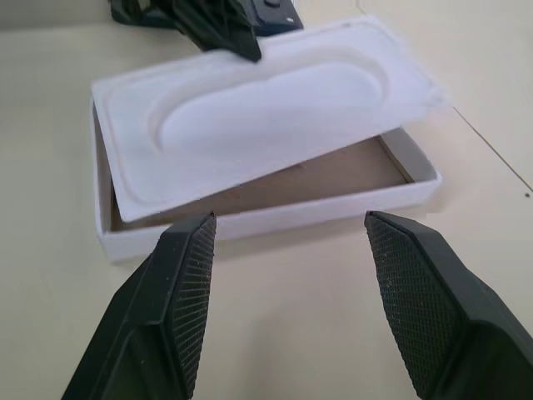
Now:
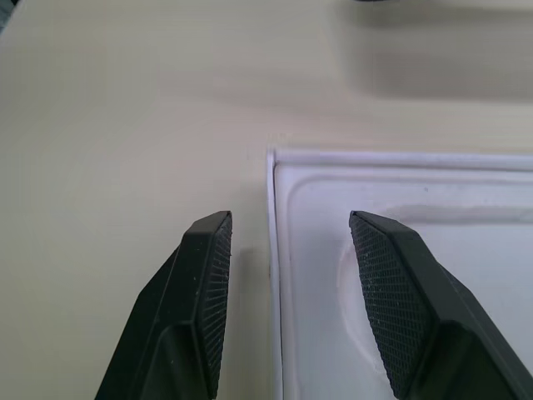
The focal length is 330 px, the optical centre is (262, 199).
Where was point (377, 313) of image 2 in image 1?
on the gripper
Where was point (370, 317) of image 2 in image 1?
on the gripper
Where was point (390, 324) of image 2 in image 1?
on the gripper
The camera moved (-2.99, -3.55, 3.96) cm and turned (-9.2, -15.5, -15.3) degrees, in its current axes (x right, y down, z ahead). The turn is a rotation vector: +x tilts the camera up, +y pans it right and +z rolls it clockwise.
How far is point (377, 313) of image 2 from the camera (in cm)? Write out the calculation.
Same point in image 1: it moves with the camera, so can't triangulate
Depth ≈ 7.8 cm
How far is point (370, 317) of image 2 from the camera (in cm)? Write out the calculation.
Same point in image 1: it moves with the camera, so can't triangulate
Depth ≈ 8.2 cm
